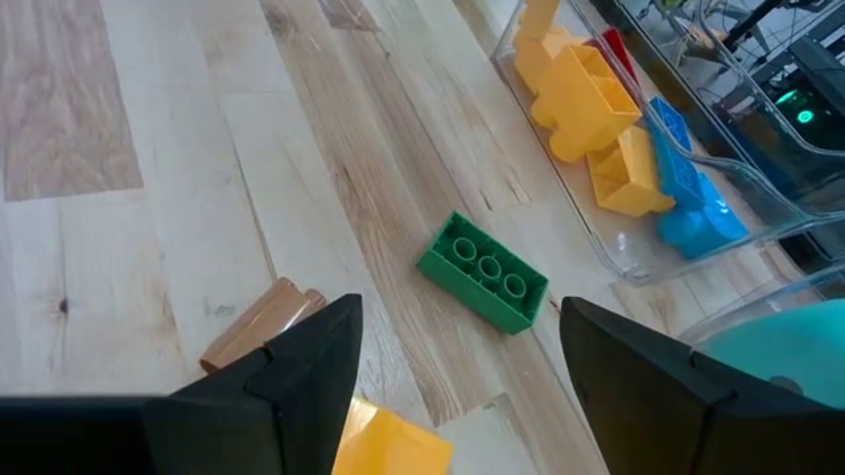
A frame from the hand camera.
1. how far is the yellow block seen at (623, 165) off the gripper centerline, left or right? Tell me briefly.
From here, 0.13m right.
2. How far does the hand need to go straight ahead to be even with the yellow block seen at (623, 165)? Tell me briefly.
I'd say 0.21m.
